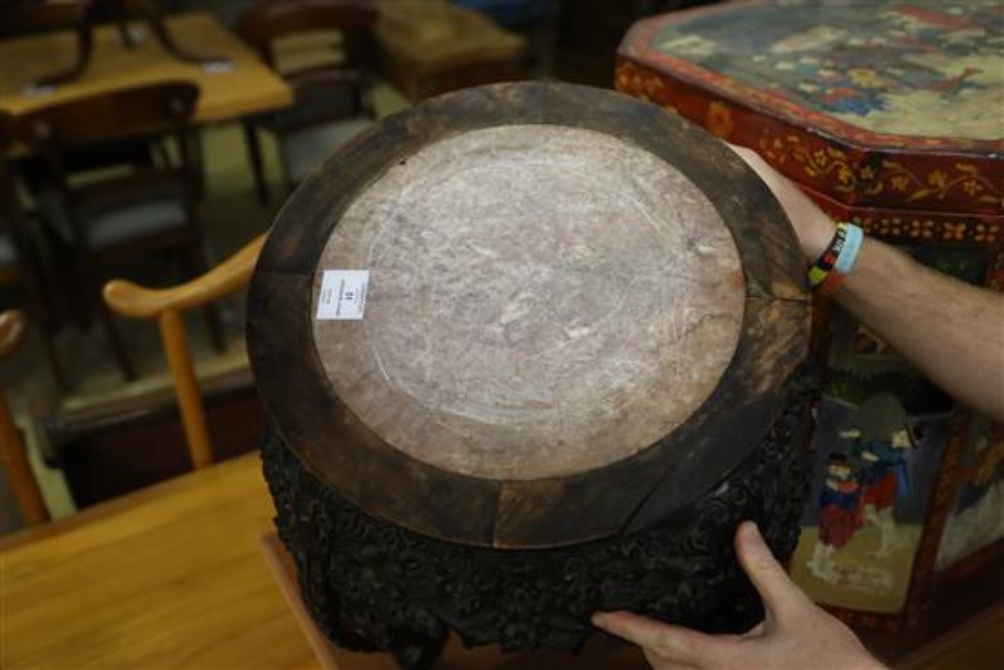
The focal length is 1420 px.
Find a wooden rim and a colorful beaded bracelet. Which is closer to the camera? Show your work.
Wooden rim: pixel (528, 499), depth ≈ 97.8 cm
Colorful beaded bracelet: pixel (836, 258), depth ≈ 116.8 cm
Depths: 97.8 < 116.8
Answer: wooden rim
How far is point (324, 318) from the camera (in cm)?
107.3
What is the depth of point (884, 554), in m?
1.34
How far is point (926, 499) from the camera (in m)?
1.32
